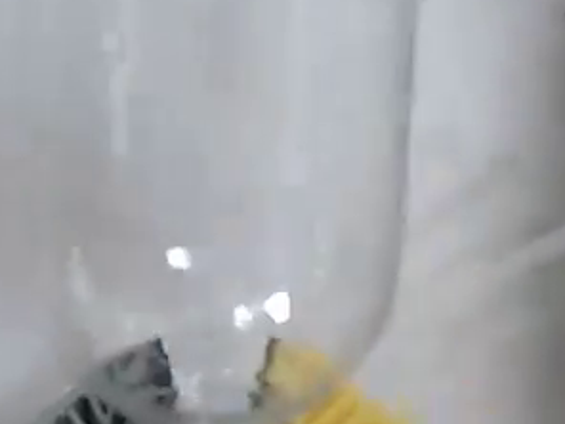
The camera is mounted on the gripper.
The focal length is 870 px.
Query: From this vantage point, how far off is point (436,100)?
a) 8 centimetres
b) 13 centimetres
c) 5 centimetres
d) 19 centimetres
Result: b
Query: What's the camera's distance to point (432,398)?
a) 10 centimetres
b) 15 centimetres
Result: b
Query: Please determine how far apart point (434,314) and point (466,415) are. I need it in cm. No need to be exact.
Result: 2 centimetres.
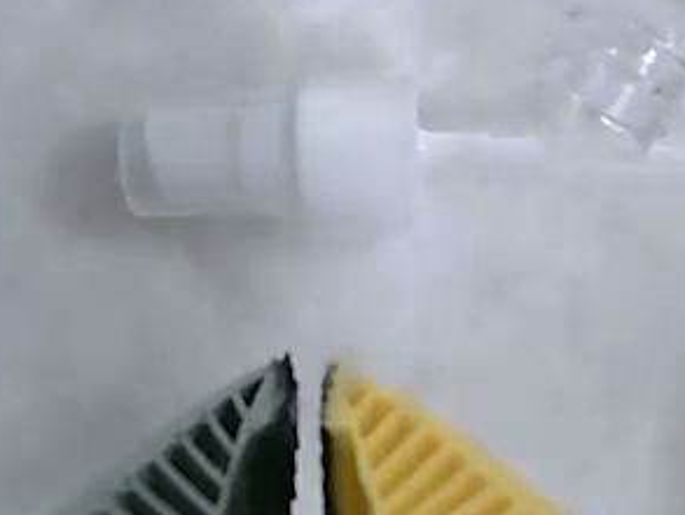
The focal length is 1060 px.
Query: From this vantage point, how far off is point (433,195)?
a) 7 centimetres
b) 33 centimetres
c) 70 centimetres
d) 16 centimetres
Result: d
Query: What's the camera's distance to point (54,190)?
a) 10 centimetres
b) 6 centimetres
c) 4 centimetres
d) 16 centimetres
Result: d
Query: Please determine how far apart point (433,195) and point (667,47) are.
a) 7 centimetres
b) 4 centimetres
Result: b
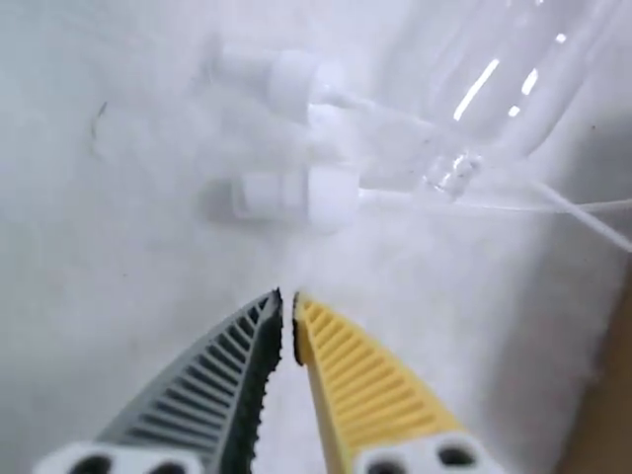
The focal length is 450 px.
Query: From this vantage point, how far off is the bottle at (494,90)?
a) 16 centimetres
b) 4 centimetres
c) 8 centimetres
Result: a
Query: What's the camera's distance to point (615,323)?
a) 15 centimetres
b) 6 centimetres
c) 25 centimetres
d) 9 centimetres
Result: a
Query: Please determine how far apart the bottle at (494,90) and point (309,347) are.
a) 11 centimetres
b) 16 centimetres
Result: a
